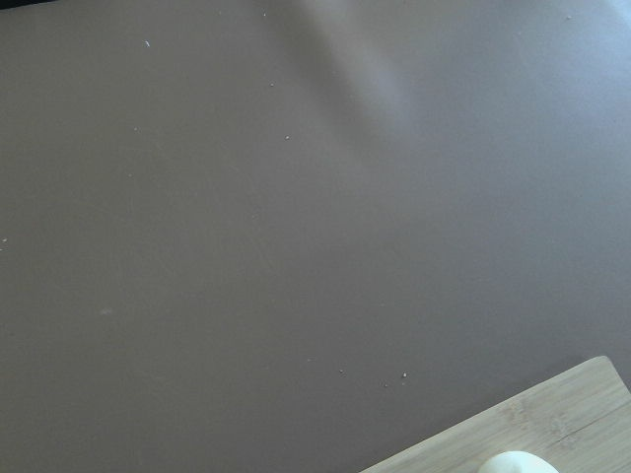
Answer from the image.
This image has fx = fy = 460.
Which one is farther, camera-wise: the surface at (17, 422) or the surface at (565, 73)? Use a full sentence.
For the surface at (17, 422) versus the surface at (565, 73), the deeper object is the surface at (565, 73).
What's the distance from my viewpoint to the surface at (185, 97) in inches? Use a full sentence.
By my estimate, the surface at (185, 97) is 15.6 inches from the camera.
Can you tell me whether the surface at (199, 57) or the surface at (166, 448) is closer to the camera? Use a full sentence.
From the camera's viewpoint, the closer of the surface at (199, 57) and the surface at (166, 448) is the surface at (166, 448).
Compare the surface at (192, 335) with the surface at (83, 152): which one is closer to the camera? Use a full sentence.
Between the surface at (192, 335) and the surface at (83, 152), the one closer to the camera is the surface at (192, 335).
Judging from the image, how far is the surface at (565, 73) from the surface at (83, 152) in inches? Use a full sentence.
Between the surface at (565, 73) and the surface at (83, 152), the distance is 18.0 inches.
